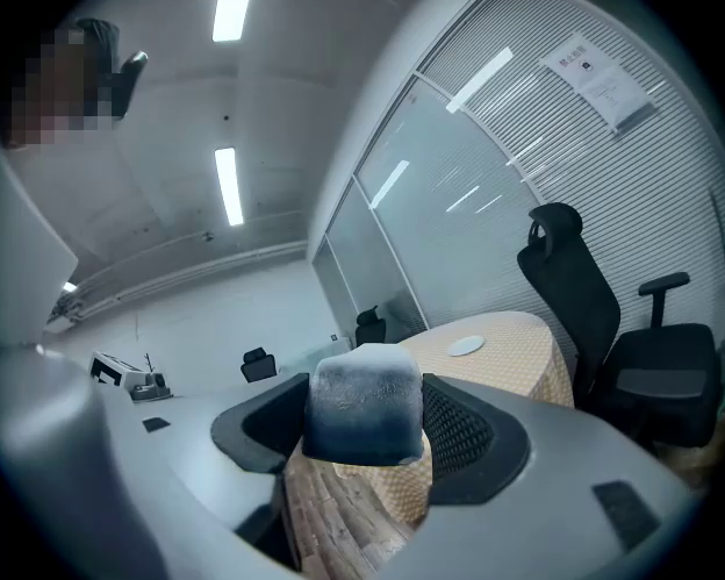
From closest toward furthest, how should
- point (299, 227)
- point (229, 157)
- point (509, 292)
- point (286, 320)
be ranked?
point (509, 292)
point (229, 157)
point (286, 320)
point (299, 227)

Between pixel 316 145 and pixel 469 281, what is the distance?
2.52m

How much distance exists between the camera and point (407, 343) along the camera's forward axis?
1104mm

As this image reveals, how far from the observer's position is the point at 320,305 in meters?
3.29

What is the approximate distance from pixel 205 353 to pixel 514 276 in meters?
4.07

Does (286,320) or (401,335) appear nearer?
(401,335)

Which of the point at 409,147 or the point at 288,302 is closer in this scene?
the point at 409,147

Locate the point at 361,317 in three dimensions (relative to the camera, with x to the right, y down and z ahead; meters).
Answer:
(-0.006, 0.296, 1.842)

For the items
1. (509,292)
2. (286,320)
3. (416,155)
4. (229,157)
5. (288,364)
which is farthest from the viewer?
(286,320)

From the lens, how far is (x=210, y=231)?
1.95 meters

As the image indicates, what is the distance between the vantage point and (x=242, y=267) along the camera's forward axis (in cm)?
301.0

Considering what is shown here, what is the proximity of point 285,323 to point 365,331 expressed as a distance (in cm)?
186.7

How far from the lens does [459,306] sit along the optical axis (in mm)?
1138

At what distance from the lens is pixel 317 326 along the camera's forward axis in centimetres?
315.4

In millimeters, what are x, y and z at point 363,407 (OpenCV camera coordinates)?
(0, 61, 81)

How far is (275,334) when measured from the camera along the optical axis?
9.447 feet

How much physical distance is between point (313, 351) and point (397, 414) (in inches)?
110.91

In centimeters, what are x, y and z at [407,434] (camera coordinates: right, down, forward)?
(2.2, 7.1, 7.1)

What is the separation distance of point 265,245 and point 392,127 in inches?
118.09

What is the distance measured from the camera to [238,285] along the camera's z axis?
2.90 metres

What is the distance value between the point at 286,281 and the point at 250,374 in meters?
1.78

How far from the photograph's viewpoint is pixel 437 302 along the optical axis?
1297mm
